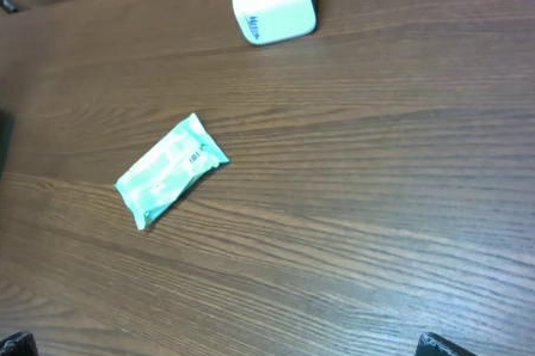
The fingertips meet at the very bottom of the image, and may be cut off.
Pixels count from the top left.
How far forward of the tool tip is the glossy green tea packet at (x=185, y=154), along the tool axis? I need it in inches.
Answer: Estimated 14.3 in.
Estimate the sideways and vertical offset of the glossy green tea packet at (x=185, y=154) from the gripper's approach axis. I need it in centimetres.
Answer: It's 4.6 cm left and 5.5 cm down in the gripper's frame.
